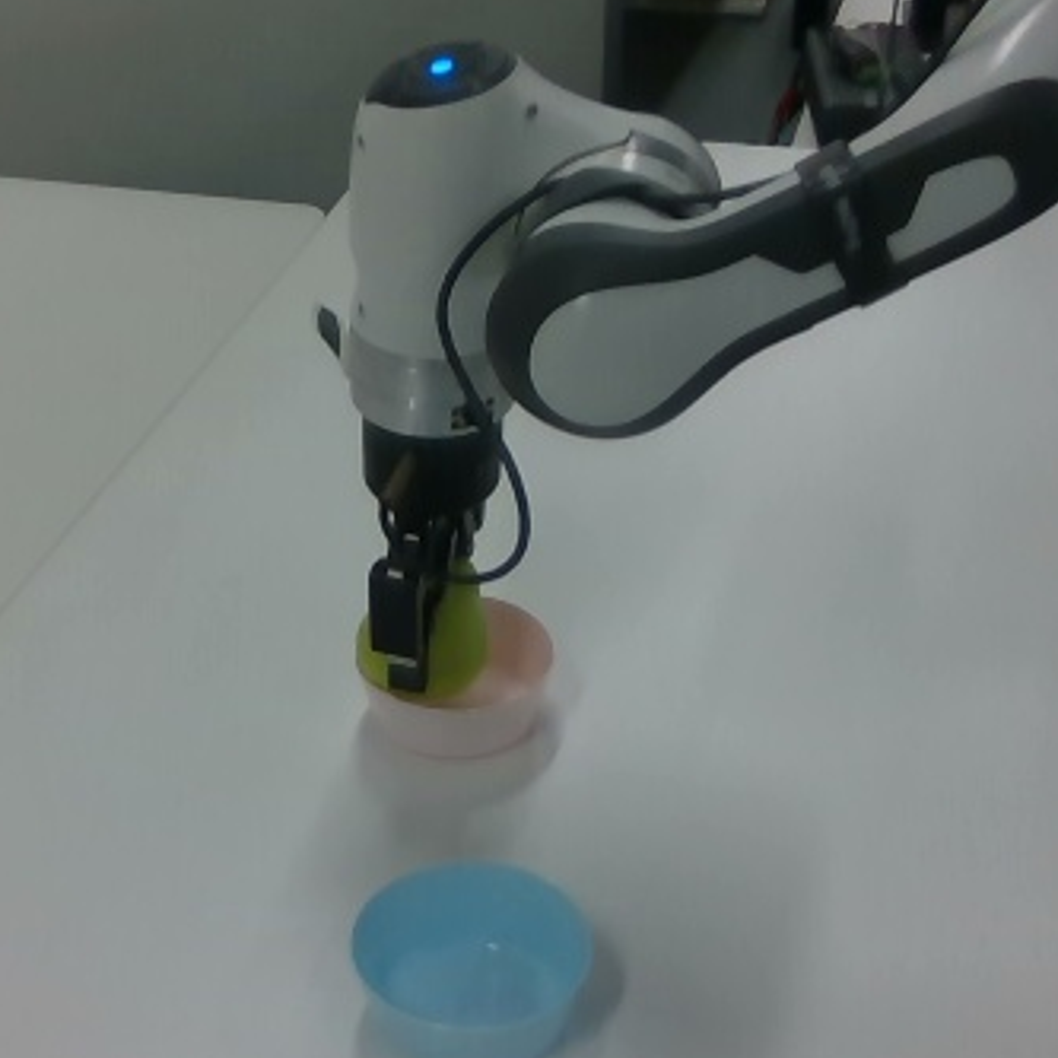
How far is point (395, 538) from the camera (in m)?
1.022
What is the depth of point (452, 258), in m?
0.903
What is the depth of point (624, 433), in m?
0.870
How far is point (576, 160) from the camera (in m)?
0.887
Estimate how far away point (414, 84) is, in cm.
87.5
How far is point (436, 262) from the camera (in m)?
0.904
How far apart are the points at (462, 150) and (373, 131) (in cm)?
4.3
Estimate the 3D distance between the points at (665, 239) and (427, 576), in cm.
27.9
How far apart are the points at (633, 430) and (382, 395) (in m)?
0.153
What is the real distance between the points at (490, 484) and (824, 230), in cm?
26.3
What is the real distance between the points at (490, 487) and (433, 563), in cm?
5.3
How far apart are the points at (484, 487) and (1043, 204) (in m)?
0.318
